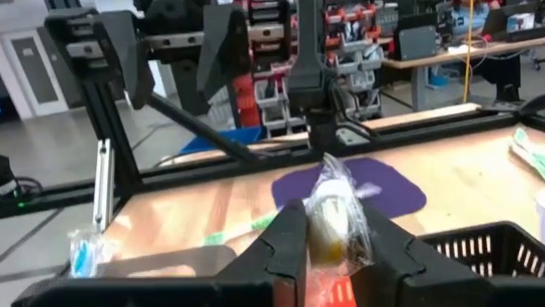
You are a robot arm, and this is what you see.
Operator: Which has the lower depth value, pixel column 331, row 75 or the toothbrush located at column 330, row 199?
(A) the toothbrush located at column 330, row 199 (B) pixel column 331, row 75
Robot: A
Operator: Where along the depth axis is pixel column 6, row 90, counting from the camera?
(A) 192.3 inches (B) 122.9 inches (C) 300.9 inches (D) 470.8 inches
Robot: A
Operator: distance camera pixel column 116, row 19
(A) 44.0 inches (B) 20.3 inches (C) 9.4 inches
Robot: C
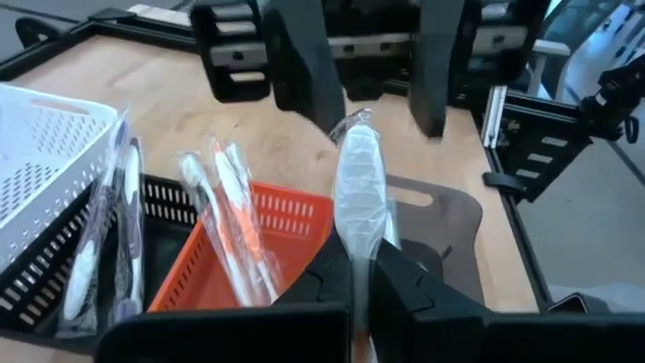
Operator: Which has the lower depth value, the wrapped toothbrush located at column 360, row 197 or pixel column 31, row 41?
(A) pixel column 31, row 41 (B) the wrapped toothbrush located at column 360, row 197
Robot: B
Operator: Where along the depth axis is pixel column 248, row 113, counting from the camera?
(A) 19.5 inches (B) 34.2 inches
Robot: A
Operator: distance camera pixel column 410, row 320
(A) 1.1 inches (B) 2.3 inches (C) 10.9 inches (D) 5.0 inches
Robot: B
